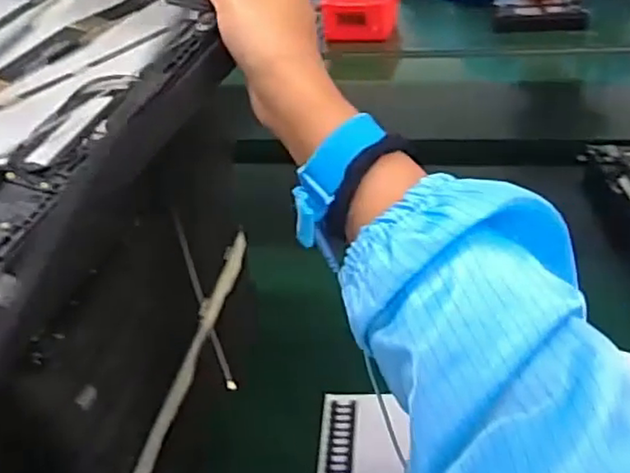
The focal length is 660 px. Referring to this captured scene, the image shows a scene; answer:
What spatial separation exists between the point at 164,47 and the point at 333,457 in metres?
0.30

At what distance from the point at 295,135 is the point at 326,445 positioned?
0.824ft

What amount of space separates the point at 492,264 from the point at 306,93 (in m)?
0.12

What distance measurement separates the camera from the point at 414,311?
26.0 centimetres

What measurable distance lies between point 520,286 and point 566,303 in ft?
0.06

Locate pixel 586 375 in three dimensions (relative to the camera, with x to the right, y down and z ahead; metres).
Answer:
(0.096, 0.049, 0.229)

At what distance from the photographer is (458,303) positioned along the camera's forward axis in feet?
0.82

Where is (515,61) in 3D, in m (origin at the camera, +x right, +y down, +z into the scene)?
(0.455, -0.395, 1.447)

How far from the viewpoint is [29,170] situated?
0.25 meters

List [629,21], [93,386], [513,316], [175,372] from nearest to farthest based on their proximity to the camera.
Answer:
[513,316] < [93,386] < [175,372] < [629,21]

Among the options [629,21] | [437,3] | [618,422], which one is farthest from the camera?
[437,3]

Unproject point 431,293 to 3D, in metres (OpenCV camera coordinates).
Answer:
(0.046, 0.023, 0.258)

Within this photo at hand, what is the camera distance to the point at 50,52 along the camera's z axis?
0.999 ft

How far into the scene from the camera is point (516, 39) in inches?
47.31

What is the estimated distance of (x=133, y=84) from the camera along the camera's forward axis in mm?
286

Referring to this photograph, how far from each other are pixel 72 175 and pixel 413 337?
0.473ft

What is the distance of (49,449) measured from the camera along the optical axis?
0.31 metres

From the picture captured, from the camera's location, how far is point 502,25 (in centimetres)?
114.0

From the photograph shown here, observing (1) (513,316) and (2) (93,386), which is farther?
(2) (93,386)

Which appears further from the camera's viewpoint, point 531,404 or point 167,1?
point 167,1

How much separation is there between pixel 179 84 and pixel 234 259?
0.23 meters

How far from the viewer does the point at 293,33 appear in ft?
1.02

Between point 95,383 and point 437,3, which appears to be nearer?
point 95,383
